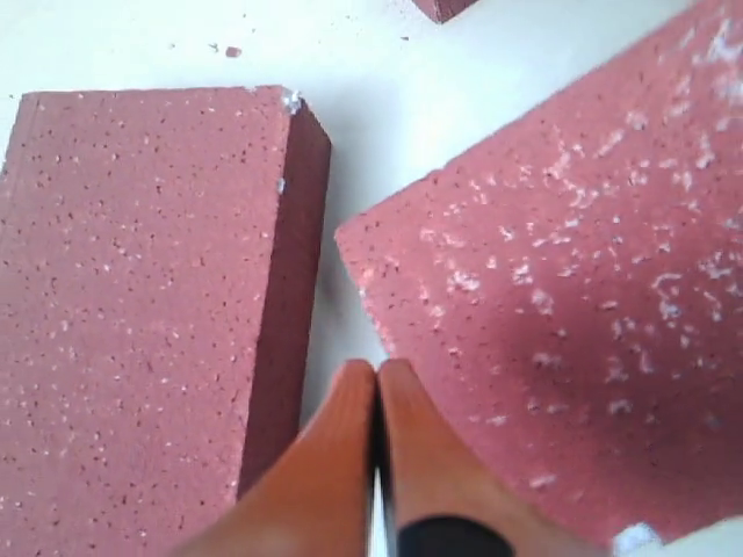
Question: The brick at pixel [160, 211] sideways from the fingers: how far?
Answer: left: 0.075 meters

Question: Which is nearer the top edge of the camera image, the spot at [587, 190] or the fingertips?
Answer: the spot at [587, 190]

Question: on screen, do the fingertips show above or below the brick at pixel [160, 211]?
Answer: below

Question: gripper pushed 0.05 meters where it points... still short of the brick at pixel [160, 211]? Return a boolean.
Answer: true

